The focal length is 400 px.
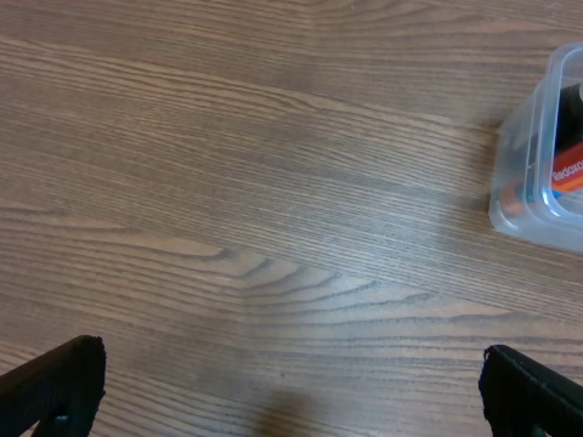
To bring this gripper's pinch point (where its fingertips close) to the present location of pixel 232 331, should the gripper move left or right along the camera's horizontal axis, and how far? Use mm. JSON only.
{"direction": "left", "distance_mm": 49}

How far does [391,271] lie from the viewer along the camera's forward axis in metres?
0.341

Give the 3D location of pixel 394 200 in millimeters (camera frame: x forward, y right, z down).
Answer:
(354, 92, -16)

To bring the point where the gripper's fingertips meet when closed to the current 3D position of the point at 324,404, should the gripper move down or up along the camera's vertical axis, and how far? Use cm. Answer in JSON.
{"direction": "down", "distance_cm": 11.8}

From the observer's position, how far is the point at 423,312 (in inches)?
13.12

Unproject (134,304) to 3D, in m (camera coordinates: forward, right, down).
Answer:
(0.339, -0.135, 0.074)

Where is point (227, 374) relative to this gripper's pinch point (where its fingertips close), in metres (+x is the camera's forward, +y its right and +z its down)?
(0.231, -0.052, 0.095)

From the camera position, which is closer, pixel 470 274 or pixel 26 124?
pixel 470 274

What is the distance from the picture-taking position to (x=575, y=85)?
0.272m

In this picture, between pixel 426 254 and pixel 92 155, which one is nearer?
pixel 426 254

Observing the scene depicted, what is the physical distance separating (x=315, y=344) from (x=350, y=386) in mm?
44

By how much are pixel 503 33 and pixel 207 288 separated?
376 millimetres

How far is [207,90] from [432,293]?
10.98 inches

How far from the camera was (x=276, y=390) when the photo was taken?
0.323 metres

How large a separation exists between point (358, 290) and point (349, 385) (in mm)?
78

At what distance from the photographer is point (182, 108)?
14.81 inches

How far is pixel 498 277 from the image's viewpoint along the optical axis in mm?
338

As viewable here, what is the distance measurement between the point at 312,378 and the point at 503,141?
26.7cm

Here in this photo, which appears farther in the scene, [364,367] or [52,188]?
[52,188]

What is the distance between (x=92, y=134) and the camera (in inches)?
14.67

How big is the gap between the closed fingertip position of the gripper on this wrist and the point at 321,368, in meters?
0.249

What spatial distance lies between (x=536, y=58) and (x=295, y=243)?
0.974 ft

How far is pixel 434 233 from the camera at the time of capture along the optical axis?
13.67 inches

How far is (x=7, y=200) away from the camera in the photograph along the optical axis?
36.0 centimetres

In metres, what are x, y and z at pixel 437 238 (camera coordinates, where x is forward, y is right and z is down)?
(0.346, 0.129, 0.018)

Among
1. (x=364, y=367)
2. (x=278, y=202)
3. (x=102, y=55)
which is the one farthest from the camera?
(x=102, y=55)

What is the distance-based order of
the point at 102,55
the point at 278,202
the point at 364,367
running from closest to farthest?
the point at 364,367 → the point at 278,202 → the point at 102,55
